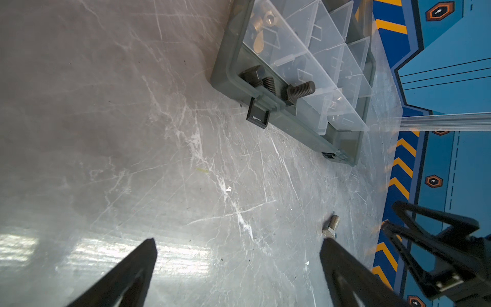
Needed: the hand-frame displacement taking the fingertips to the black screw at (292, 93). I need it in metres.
0.076 to the right, 0.047 up and 0.183 forward

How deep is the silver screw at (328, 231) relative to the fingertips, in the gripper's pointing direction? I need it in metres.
0.180

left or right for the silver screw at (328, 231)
right

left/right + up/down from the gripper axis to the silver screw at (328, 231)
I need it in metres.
0.184 to the right and 0.208 down

